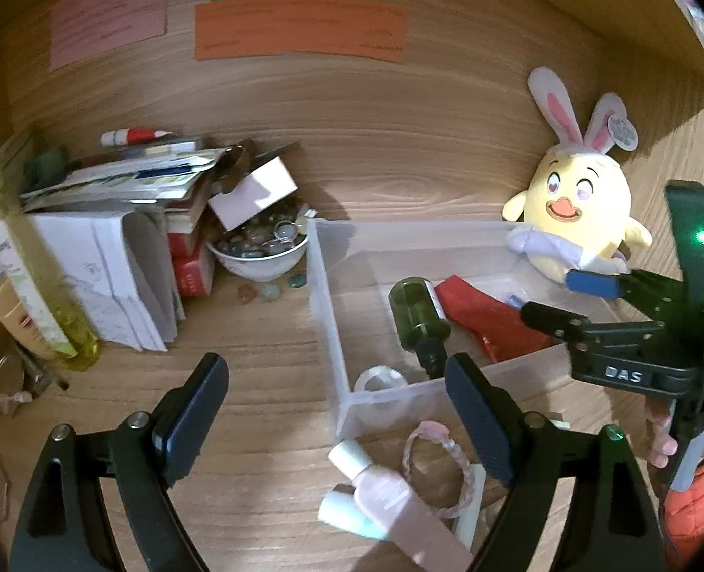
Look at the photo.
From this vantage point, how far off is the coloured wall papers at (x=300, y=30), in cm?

The coloured wall papers at (x=300, y=30) sits about 21.1 centimetres away.

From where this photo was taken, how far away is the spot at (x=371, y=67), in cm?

Its depth is about 25.2 centimetres.

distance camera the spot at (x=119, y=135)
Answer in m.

The depth is 0.216 metres.

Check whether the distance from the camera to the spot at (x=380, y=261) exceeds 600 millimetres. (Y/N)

N

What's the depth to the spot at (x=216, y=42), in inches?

It's 7.8 inches away.

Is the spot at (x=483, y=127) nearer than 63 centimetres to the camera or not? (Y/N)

Y

